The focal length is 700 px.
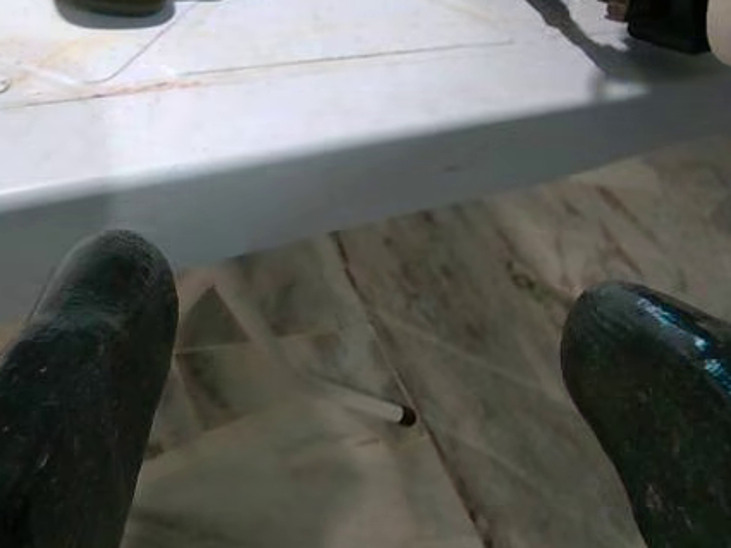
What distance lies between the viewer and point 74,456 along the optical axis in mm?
63

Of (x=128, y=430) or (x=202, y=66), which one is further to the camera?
(x=202, y=66)

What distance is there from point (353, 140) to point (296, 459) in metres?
0.758

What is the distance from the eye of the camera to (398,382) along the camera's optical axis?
0.997 m

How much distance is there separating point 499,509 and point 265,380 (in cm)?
35.5

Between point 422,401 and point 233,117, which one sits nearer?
point 233,117

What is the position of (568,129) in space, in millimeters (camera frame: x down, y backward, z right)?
(-49, -238, 68)

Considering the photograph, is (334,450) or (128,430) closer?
(128,430)

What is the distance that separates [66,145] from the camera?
151mm

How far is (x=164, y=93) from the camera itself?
6.73 inches

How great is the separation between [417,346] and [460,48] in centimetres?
83.8

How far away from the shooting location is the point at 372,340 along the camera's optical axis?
1.022 meters

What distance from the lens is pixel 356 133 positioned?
7.42 inches

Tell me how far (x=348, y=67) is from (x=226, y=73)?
38mm

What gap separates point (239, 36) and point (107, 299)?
5.38 inches

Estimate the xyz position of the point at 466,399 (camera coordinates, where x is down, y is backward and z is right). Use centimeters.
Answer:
(18.0, -102.1, 14.5)

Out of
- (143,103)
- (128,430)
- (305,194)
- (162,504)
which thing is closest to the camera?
(128,430)

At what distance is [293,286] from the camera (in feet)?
3.387

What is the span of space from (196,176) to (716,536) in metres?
0.129

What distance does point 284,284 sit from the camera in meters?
1.029

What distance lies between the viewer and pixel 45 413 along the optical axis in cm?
6.0

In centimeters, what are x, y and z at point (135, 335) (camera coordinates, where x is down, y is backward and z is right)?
(0.7, -8.1, -2.7)

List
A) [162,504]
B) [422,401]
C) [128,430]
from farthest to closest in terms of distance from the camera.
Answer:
1. [422,401]
2. [162,504]
3. [128,430]
